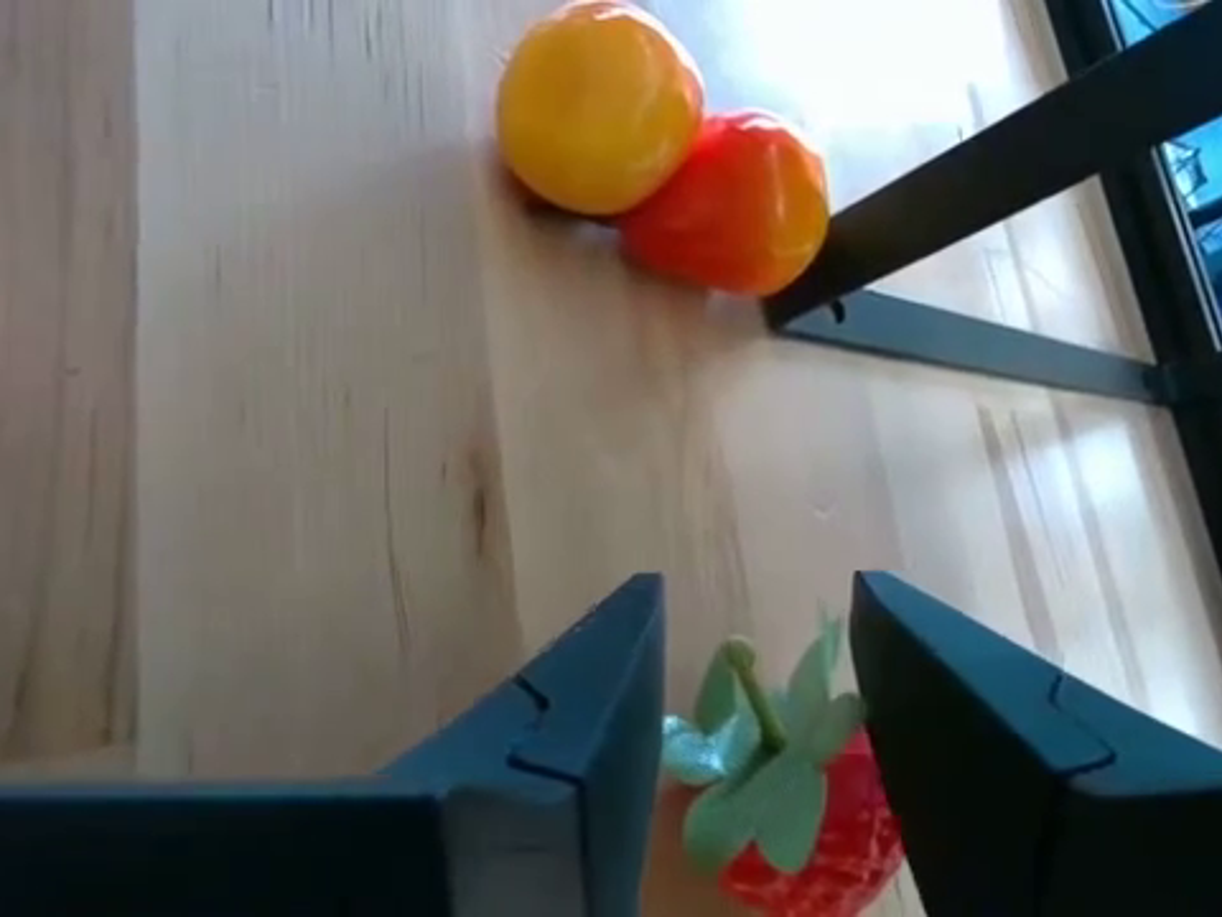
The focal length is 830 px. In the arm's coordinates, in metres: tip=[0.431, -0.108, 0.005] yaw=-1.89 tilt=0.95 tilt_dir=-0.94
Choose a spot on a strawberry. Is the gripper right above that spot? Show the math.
Strawberry: pixel (793, 790)
Where the gripper would land: (712, 612)
Gap right in the image ≈ 0.001 m
Gap up in the image ≈ -0.024 m
Image right, in the arm's axes = (cos(yaw), sin(yaw)) = (cos(-1.89), sin(-1.89)) = (-0.314, -0.949)
Image up, in the arm's axes = (-sin(yaw), cos(yaw)) = (0.949, -0.314)
Move = gap right × image right + gap up × image up = 0.001 × (-0.314, -0.949) + (-0.024) × (0.949, -0.314) = (-0.023, 0.007) m
Target = tip + move = (0.431, -0.108) + (-0.023, 0.007) = (0.408, -0.101) m
Length of the move = √((-0.023)² + 0.007²) = 0.024 m
Lined up (within 0.02 m)? 0.024 ≥ 0.02, so no
